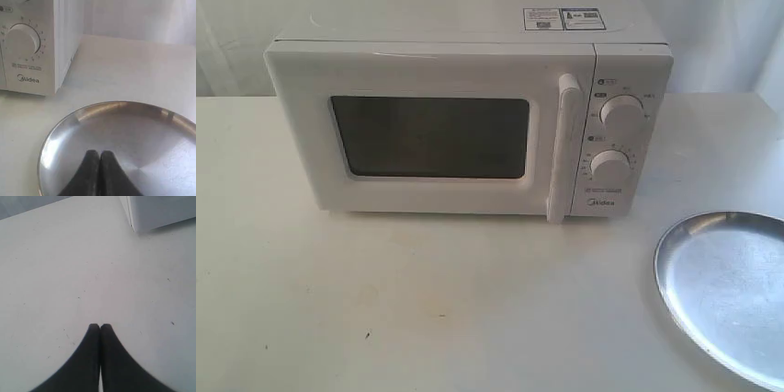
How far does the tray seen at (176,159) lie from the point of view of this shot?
0.330 meters

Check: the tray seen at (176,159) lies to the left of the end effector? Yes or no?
No

